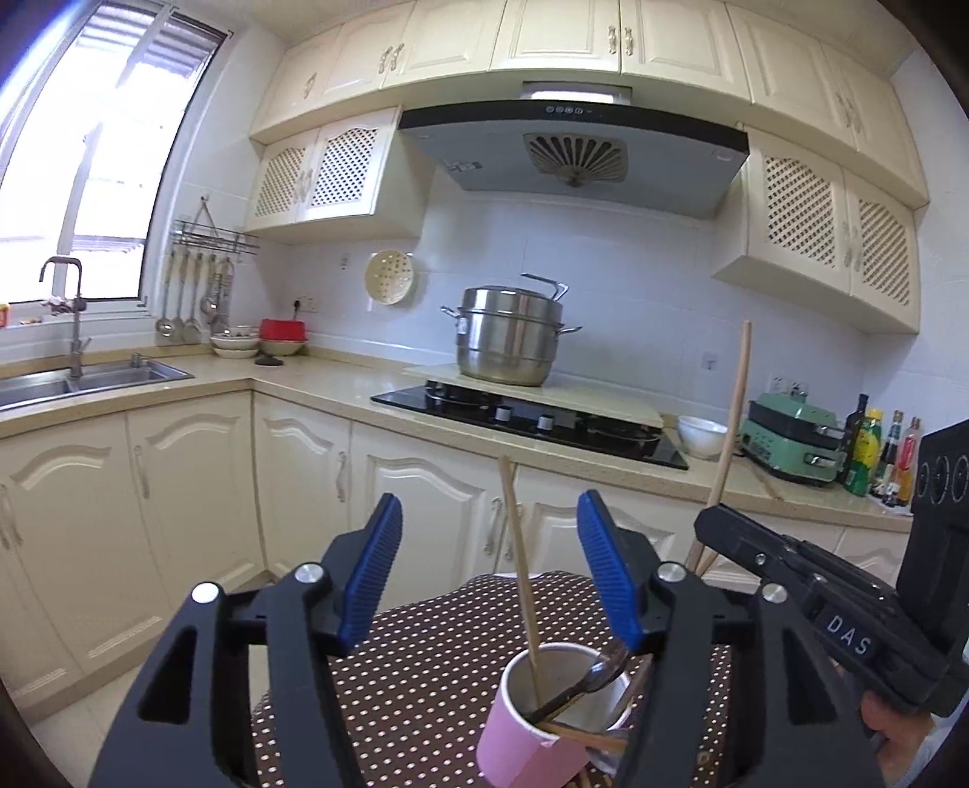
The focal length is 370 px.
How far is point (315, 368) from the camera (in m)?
1.25
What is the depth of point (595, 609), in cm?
38.4
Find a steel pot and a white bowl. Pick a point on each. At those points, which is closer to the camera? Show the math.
Steel pot: pixel (512, 337), depth ≈ 91.1 cm
White bowl: pixel (703, 434), depth ≈ 76.5 cm
Comparison: 76.5 < 91.1
Answer: white bowl
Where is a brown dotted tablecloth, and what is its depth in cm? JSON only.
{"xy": [418, 673], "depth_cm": 26.3}
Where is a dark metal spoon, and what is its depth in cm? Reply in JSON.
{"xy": [597, 670], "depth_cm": 15.0}
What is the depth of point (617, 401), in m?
0.97
